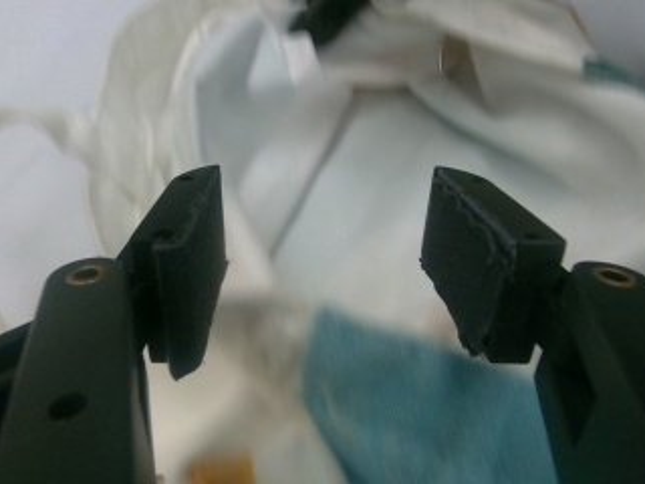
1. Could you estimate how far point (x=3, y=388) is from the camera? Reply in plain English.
Relative to the camera, point (x=3, y=388) sits at a depth of 6.6 centimeters.
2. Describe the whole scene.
Two black gripper fingers reach in from the left and right sides, above what looks like a rumpled white cloth bag. A teal piece of fabric lies near the bottom, with a small orange-yellow patch to its left and a dark object at the top. The background is pale and everything beyond the gripper is blurry.
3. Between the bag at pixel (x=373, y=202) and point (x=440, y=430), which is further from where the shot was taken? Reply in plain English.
Of point (x=440, y=430) and the bag at pixel (x=373, y=202), the one farther from the camera is the bag at pixel (x=373, y=202).
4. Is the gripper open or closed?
The gripper is open.
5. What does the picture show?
It shows a black two-fingered gripper over crumpled white material, with a teal cloth below.
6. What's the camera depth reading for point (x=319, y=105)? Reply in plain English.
In camera coordinates, point (x=319, y=105) has a depth of 25.0 centimeters.
